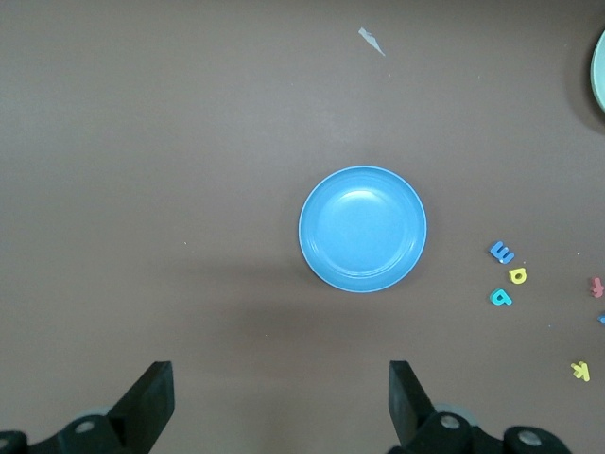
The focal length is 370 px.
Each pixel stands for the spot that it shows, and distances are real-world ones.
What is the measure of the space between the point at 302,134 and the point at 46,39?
417mm

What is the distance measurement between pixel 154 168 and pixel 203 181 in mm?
80

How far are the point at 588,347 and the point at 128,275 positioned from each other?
779 mm

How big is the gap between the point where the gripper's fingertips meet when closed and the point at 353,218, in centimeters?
43.2

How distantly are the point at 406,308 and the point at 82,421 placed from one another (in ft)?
1.824

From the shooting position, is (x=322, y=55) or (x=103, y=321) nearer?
(x=322, y=55)

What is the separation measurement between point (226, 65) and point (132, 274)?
367mm

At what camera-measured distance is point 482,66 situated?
560 millimetres

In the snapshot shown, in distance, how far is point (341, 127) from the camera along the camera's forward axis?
572 millimetres

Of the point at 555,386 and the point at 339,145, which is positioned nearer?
the point at 339,145

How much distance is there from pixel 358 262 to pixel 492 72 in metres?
0.360

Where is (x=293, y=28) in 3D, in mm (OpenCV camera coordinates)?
(-18, -308, 555)

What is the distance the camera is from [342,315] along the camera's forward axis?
60.6cm

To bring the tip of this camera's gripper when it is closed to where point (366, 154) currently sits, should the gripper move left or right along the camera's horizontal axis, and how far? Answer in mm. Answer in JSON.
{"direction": "right", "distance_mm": 106}

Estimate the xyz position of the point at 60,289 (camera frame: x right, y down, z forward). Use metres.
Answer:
(-0.406, 0.098, 0.604)

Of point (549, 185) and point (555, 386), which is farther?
point (555, 386)

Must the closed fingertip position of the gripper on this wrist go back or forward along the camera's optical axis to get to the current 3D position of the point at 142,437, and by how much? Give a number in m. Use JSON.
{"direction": "back", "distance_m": 0.042}

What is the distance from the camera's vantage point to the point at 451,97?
565 millimetres

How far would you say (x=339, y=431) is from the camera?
24.78 inches

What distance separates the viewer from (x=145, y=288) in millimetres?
603

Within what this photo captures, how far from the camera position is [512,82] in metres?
0.562

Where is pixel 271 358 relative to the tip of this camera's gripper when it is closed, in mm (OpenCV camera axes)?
(-46, 153, 451)

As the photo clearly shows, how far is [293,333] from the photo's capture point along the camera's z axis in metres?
0.610

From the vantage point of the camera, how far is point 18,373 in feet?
2.033

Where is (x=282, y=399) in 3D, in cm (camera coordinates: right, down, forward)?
(-4.0, 28.8, 62.3)
